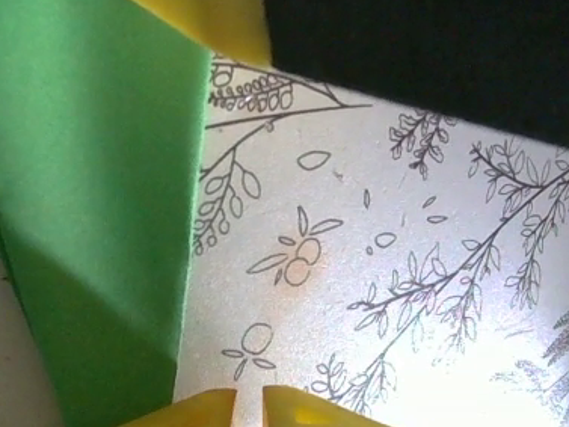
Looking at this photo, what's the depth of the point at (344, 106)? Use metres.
It's 0.099 metres away.
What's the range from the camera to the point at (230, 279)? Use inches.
Close to 3.6 inches.
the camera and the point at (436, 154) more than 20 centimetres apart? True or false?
false
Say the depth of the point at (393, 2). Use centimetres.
4.0 centimetres from the camera.
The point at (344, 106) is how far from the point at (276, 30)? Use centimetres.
I get 5.7 centimetres.
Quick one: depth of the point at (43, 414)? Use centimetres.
The camera is 7.8 centimetres from the point at (43, 414).
